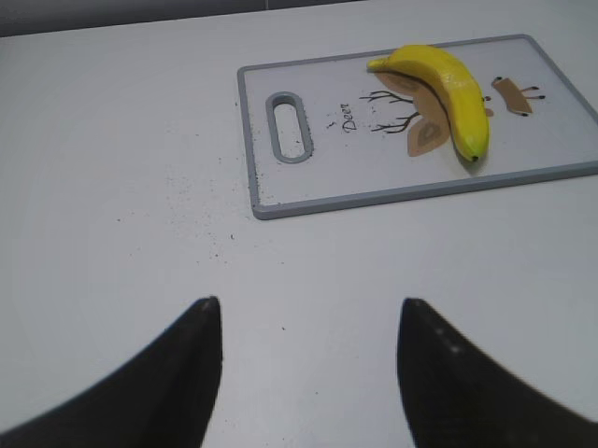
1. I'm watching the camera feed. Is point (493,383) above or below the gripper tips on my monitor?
below
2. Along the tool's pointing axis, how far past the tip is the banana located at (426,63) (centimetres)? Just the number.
41.4
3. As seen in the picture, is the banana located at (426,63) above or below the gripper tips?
above
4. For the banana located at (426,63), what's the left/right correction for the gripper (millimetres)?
right 129
